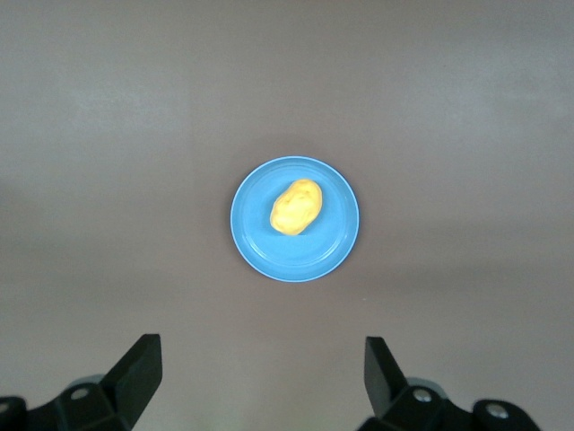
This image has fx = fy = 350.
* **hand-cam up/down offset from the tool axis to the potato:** 0.035 meters up
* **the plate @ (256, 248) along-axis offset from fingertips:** 0.402 meters
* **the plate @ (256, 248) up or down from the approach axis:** down
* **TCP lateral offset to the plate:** 0.040 meters left
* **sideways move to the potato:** 0.025 meters right
